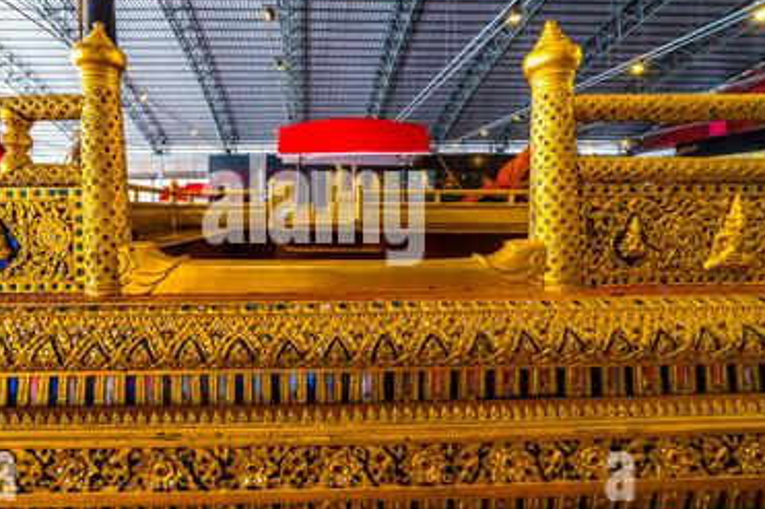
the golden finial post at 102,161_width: 0.12 m.
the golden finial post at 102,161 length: 0.76 m.
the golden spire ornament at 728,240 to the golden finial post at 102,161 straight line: 1.80 m.
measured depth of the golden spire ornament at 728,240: 1.62 m.
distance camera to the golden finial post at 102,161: 1.59 m.
